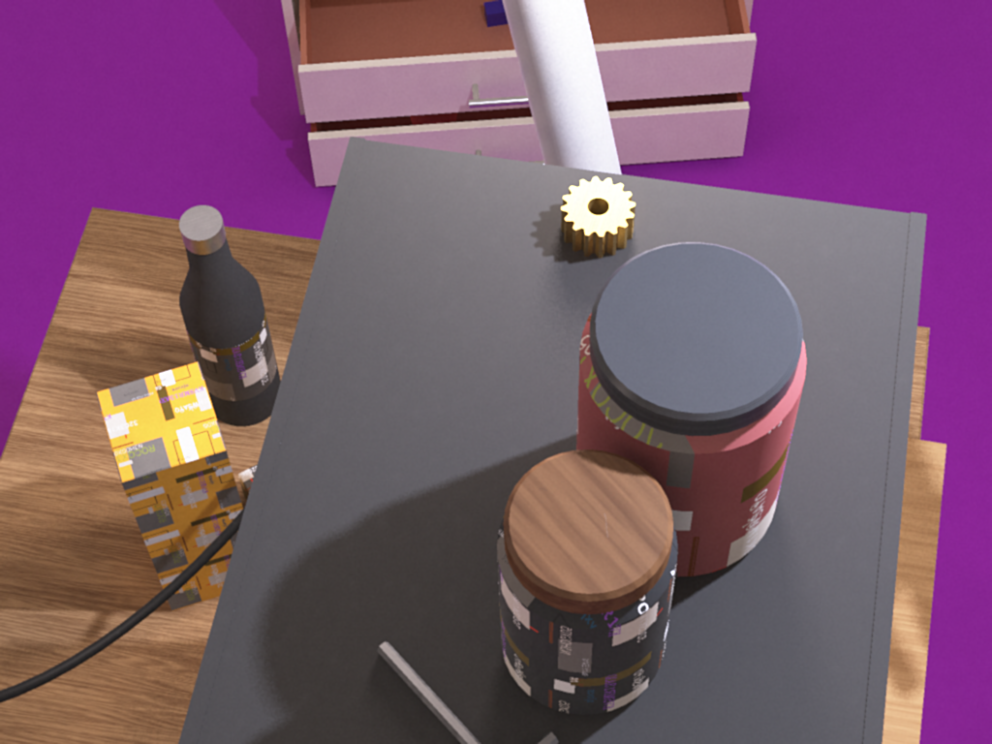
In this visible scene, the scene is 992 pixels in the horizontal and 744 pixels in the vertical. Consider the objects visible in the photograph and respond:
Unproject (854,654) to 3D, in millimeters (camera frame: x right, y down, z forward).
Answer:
(144, 113, 772)

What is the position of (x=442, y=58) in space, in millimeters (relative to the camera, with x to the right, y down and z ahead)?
(-69, -403, 2472)

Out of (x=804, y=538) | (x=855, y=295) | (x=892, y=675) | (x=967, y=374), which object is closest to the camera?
(x=804, y=538)

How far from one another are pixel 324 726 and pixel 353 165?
278mm

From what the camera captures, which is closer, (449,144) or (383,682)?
(383,682)

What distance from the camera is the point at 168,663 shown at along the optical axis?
55.39 inches

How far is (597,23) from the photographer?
8.636 feet

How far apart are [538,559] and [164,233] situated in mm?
993

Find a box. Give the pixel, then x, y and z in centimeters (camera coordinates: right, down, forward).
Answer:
[174,475], at (-21.2, 6.8, 127.0)

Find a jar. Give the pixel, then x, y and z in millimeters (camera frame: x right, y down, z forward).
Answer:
(697,389), at (72, 6, 687)

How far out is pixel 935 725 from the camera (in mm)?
2241

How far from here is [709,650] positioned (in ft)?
2.540

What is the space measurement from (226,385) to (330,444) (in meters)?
0.643

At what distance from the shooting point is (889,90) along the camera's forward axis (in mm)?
2737

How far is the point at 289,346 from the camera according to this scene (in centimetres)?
154.8

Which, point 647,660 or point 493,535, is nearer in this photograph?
point 647,660

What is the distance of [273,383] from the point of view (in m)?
1.490

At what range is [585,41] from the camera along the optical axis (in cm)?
114.1

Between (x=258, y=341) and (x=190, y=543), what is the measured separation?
0.166 meters
